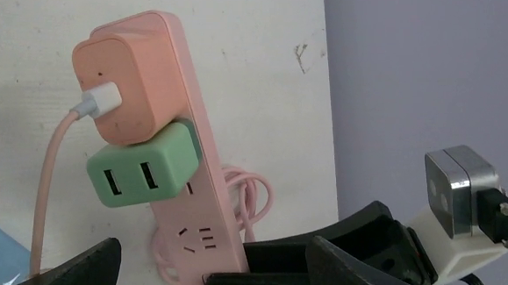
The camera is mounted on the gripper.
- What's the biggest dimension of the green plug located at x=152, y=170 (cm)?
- Roughly 5.2 centimeters.
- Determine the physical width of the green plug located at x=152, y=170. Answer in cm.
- Roughly 2.6 centimeters.
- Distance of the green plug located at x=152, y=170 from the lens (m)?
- Roughly 0.147 meters.
